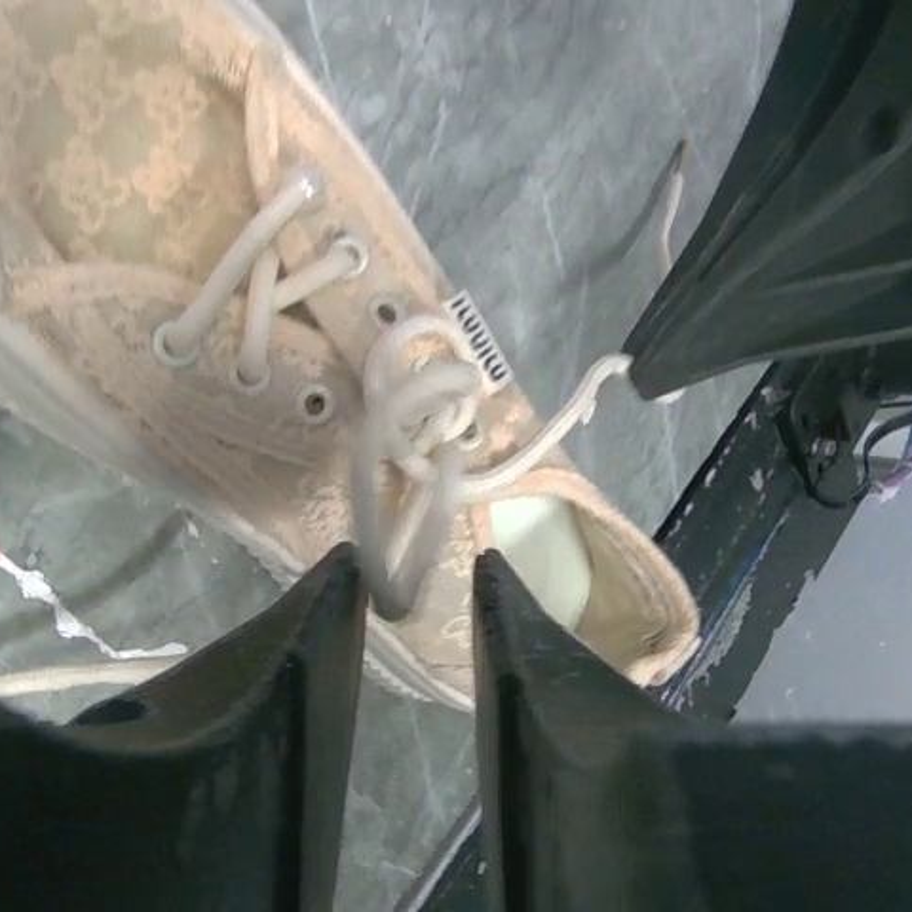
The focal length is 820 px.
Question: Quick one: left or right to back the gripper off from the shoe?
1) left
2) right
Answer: 2)

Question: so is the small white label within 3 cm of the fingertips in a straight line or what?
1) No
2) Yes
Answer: 1)

